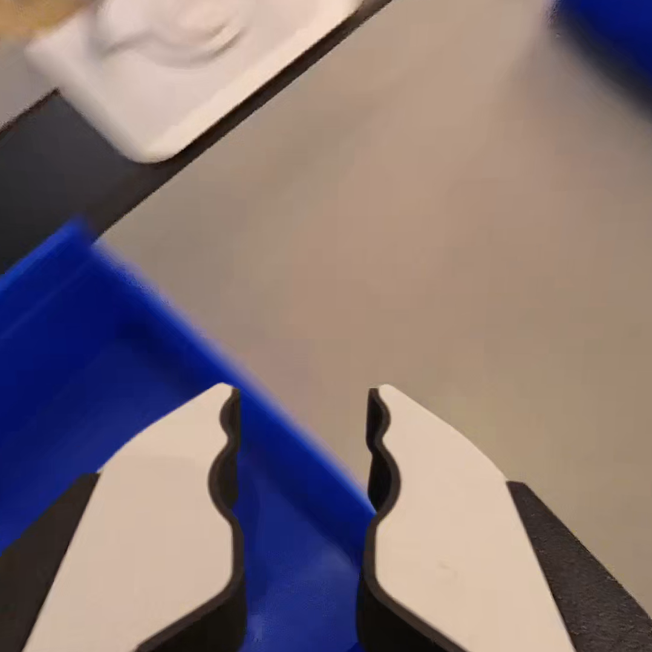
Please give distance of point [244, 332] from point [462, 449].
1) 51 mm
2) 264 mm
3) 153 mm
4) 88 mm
2) 264 mm
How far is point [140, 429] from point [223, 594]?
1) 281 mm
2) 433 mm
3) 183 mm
1) 281 mm
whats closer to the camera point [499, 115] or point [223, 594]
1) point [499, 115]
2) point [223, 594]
2) point [223, 594]
